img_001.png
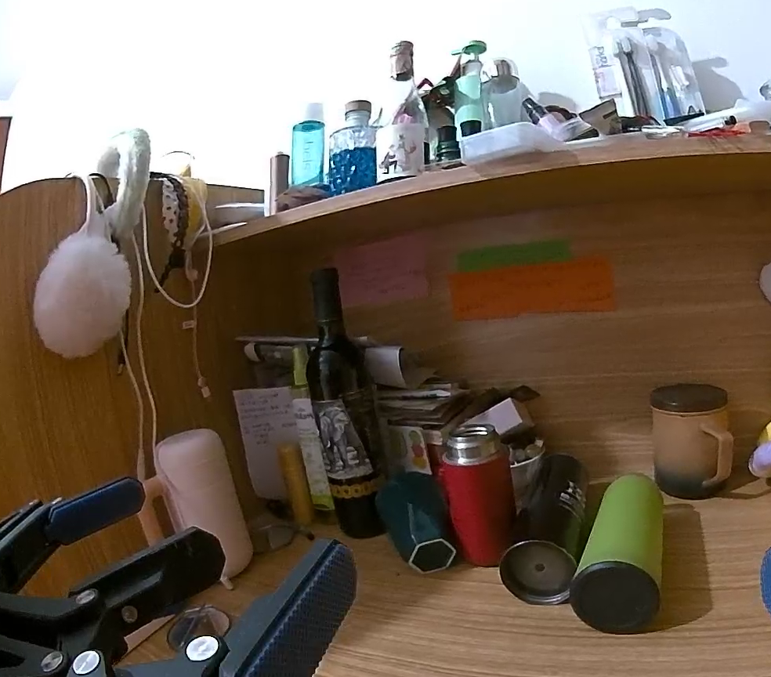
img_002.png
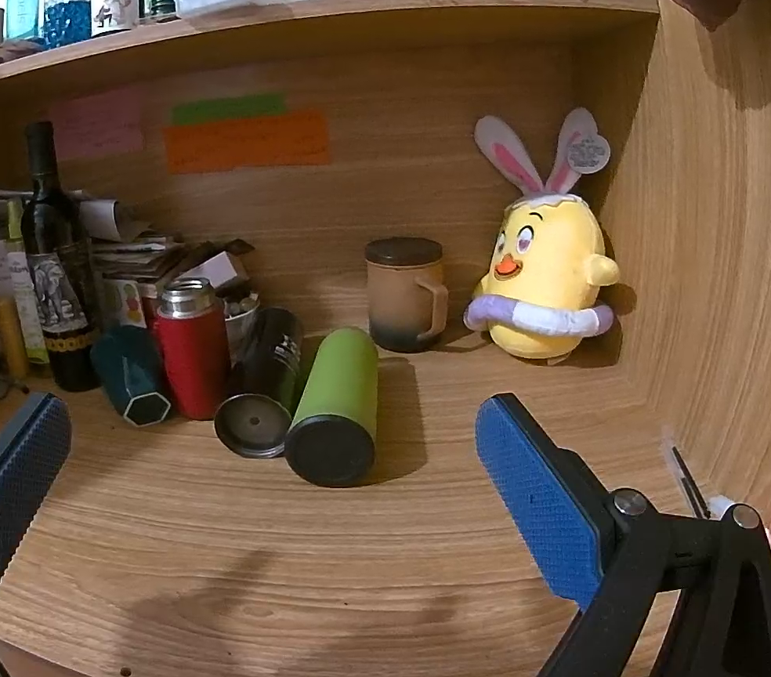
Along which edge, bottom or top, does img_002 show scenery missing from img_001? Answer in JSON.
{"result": "bottom"}
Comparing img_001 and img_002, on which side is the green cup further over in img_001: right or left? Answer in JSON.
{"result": "right"}
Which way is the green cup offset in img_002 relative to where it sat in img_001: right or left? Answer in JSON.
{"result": "left"}
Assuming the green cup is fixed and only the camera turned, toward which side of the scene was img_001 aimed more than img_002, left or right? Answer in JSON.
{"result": "left"}
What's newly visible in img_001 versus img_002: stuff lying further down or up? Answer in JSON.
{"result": "up"}
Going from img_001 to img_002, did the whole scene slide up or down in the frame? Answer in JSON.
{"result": "up"}
